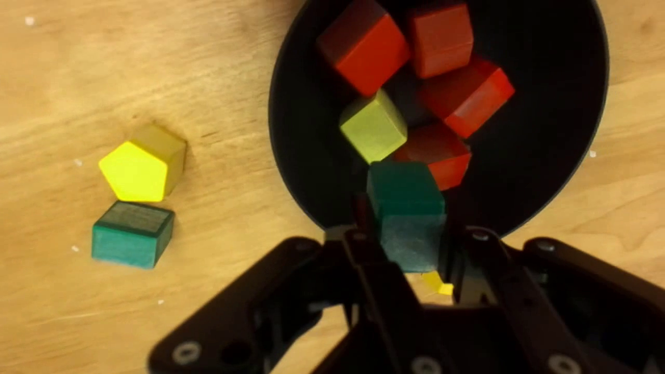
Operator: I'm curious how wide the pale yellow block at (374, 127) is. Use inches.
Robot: 1.5
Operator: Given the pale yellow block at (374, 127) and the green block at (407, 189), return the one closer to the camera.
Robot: green block
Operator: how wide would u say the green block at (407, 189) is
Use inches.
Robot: 1.0
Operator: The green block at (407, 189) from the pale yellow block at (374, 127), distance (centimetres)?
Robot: 8.5
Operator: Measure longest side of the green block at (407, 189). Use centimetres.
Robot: 4.9
